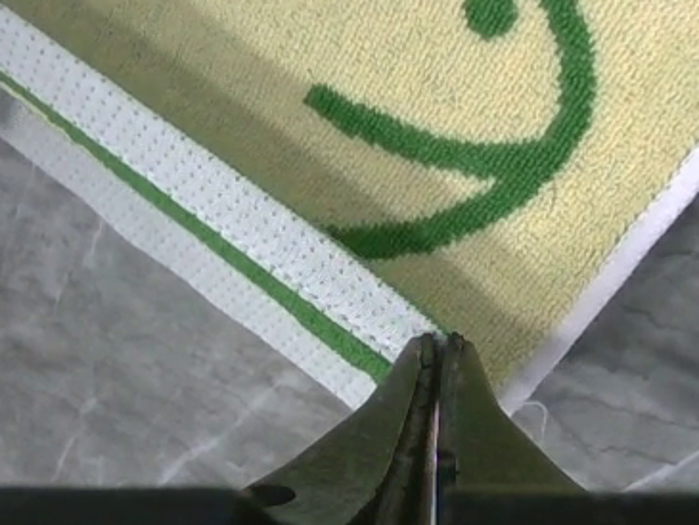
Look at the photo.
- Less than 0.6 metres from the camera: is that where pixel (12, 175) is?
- Yep.
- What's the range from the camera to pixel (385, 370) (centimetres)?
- 15.9 centimetres from the camera.
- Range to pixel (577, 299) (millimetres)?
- The camera is 161 millimetres from pixel (577, 299).
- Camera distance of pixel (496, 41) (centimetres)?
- Around 15.3 centimetres.
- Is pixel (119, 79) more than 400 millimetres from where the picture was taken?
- Nope.
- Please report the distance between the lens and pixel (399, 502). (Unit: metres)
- I'd estimate 0.072 metres.
